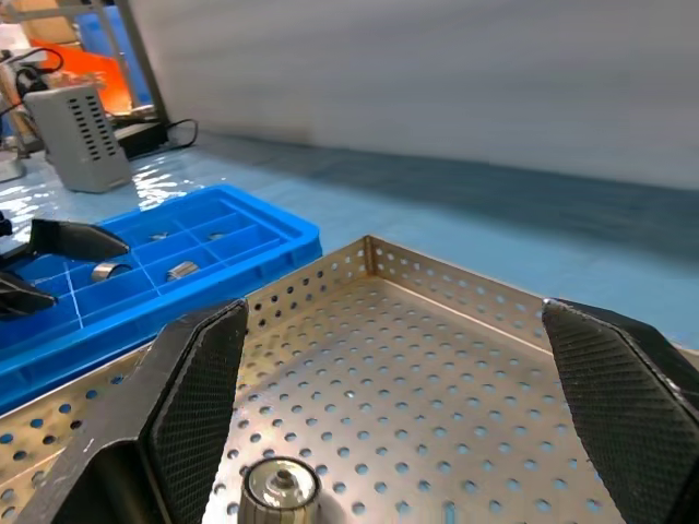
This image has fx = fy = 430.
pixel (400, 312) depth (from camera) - 0.327 metres
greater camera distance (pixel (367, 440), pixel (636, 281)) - Pixel (636, 281)
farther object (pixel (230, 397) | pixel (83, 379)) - Pixel (83, 379)
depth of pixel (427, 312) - 0.323 metres
